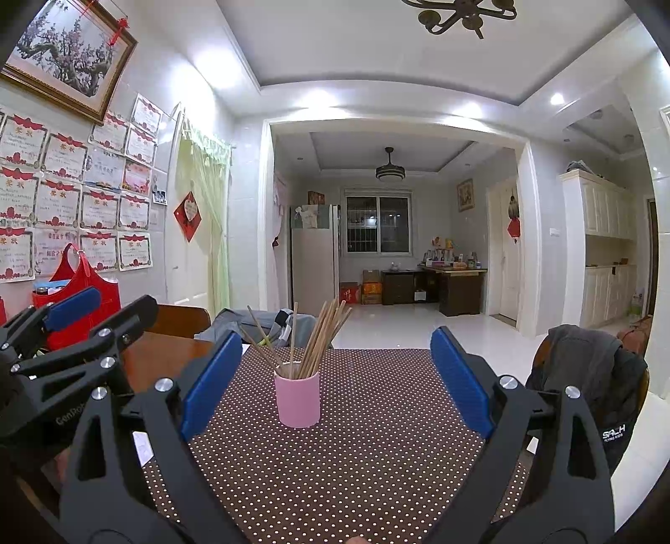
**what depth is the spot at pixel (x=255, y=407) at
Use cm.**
That's 44.7 centimeters.

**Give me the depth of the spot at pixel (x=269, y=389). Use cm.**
The camera is 53.0 centimeters from the spot at pixel (x=269, y=389).

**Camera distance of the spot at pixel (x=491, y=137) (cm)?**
About 244.0 centimeters from the camera.

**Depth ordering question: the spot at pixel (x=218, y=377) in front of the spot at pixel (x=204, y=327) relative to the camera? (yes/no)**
Yes

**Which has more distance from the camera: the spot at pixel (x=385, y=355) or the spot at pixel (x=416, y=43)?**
The spot at pixel (x=416, y=43) is further.

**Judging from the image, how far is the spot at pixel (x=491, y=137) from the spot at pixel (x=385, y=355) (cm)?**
It comes to 304.0 centimeters.

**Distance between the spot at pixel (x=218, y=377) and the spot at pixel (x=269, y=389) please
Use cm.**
~51.8 centimeters

